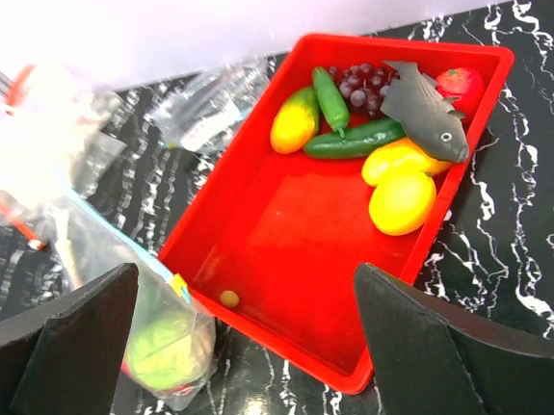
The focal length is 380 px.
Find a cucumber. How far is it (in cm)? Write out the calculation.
Pixel: (354, 141)
Opposite edges: (350, 128), (359, 157)
Size in pixels = sqrt((359 - 350)^2 + (157 - 128)^2) = 30 px
Actual size: about 4.0 cm
Distance = focal length * actual size / size in pixels = 380 * 4.0 / 30 = 50.7 cm
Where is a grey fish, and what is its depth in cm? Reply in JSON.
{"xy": [424, 110], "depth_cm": 42.0}
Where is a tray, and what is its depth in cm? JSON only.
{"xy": [255, 163], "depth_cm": 56.9}
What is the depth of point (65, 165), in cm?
74.7
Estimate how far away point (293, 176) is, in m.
0.557
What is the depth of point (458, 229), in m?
0.442
